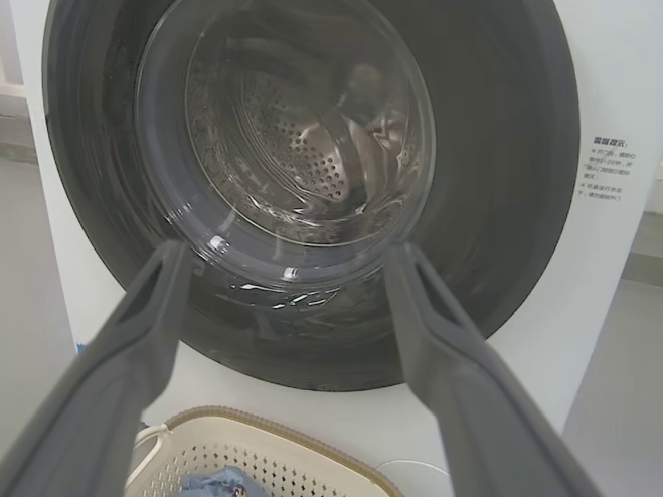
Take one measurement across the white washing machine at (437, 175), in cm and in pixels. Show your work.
True size ≈ 58.4 cm
Endpoints: (42, 175), (653, 175)
Size in the image = 653 − 42 = 611 px
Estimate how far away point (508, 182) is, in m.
0.345
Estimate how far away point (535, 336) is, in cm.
42.0
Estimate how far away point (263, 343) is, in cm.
49.9
